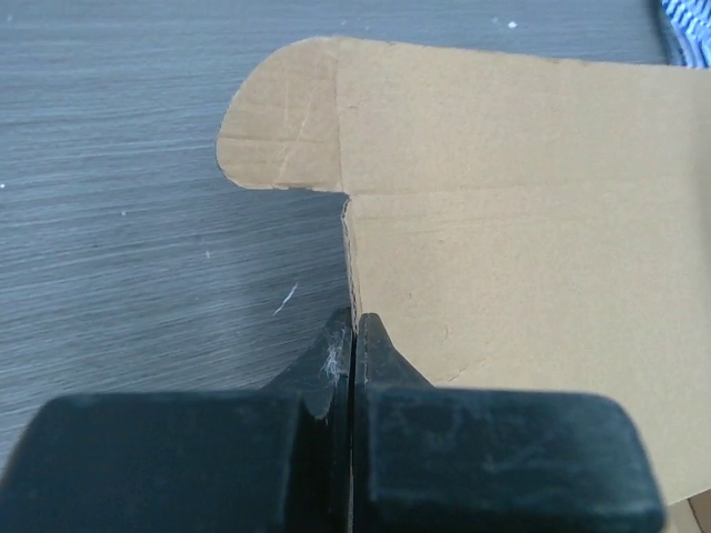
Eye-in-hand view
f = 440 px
<question>camera to the spot at (120, 174) distance pls
I need it in m.</question>
<answer>0.269 m</answer>
<question>Which lies at a shorter distance from the camera: the spot at (528, 337) or the spot at (139, 150)?</question>
<answer>the spot at (528, 337)</answer>
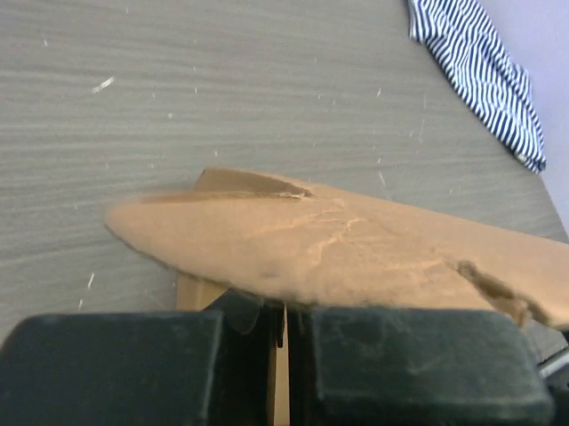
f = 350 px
<question>camera to the spot at (157, 192) distance pls
I need it in m.</question>
<answer>0.296 m</answer>
<question>Which lies at a shorter distance from the camera: the spot at (263, 89) or the spot at (505, 58)?</question>
<answer>the spot at (263, 89)</answer>
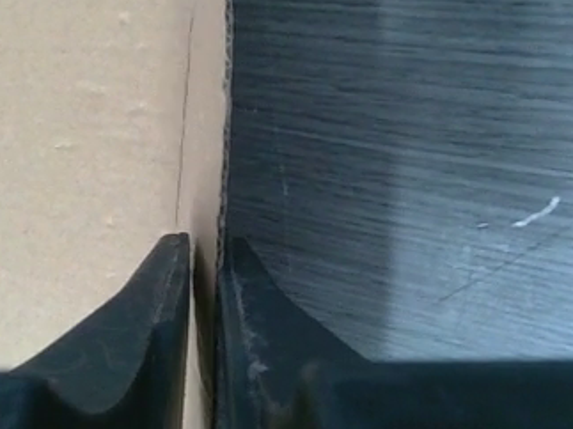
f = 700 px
<question>camera to the spot at (123, 362) distance pls
I need it in m.</question>
<answer>0.081 m</answer>
<question>Which lies at a shorter distance from the camera: the spot at (64, 16) or the spot at (518, 194)?</question>
<answer>the spot at (518, 194)</answer>
